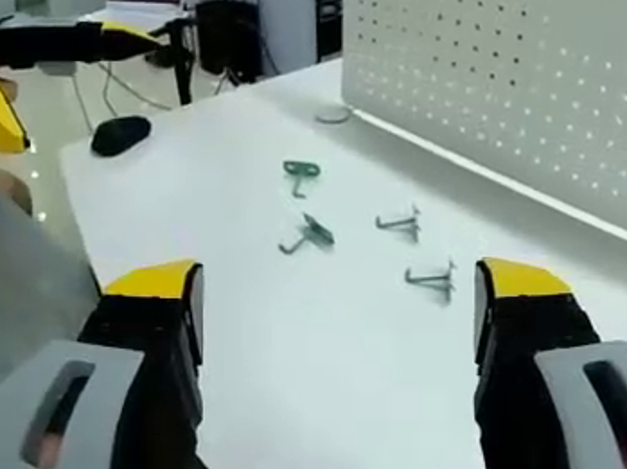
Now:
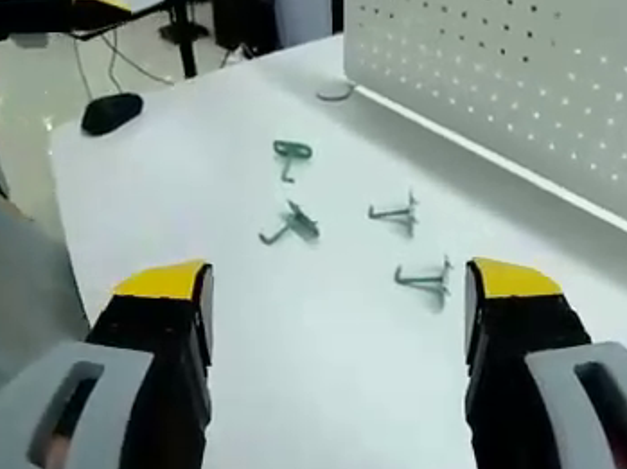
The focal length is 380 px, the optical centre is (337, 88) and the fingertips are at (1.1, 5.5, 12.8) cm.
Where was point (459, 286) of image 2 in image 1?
[468, 286]
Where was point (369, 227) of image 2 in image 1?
[377, 236]
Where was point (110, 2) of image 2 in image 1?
[136, 33]
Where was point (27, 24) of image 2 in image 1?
[54, 52]
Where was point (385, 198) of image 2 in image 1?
[390, 210]
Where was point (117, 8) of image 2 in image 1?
[144, 38]
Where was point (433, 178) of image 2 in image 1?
[430, 191]
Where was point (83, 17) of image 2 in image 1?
[109, 46]
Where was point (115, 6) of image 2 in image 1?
[142, 36]
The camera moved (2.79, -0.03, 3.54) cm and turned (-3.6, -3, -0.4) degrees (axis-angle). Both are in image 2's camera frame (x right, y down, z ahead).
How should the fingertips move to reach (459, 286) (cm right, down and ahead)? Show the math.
In image 1: (468, 286)
Lens distortion: too large to triangulate
Depth by eye ≈ 25.6 cm
Right of the camera ≈ 9.5 cm
Down from the camera ≈ 15.5 cm
From the fingertips = (right, down, depth) - fingertips = (9.5, 15.5, 25.6) - (1.1, 5.5, 12.8) = (8.4, 10.0, 12.8) cm
Between the fingers? no
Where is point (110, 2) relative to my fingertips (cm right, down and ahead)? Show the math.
In image 1: (136, 33)
Lens distortion: too large to triangulate
Depth by eye ≈ 22.7 cm
Right of the camera ≈ -15.9 cm
Down from the camera ≈ -6.0 cm
From the fingertips = (right, down, depth) - fingertips = (-15.9, -6.0, 22.7) - (1.1, 5.5, 12.8) = (-17.0, -11.5, 9.9) cm
Between the fingers? no
